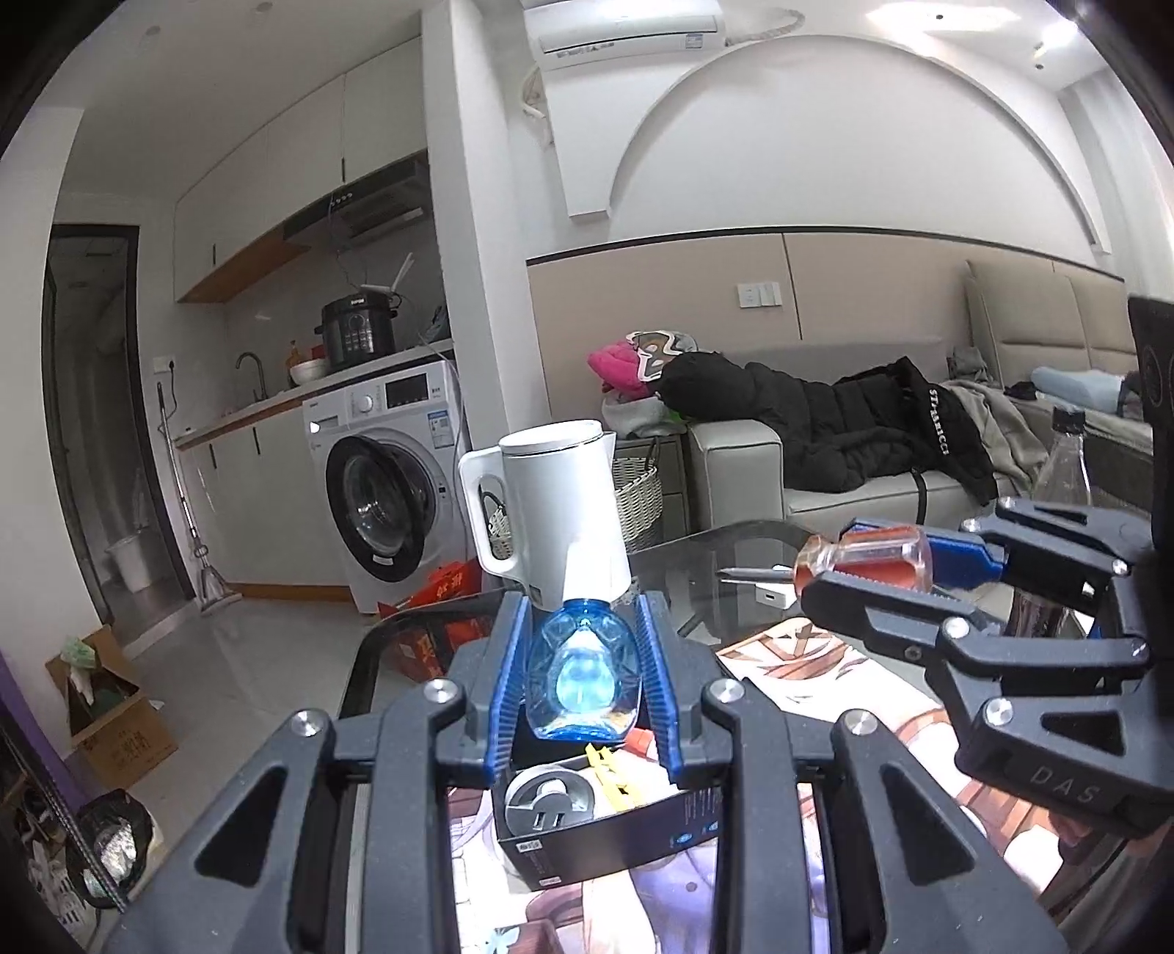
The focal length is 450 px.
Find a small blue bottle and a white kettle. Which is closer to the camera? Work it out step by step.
Small blue bottle: pixel (580, 660), depth ≈ 10.5 cm
White kettle: pixel (552, 472), depth ≈ 51.9 cm
Compare the depths: 10.5 < 51.9
Closer to the camera: small blue bottle
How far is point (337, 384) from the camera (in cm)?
134.6
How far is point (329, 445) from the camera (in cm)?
132.6
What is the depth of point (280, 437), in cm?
148.6
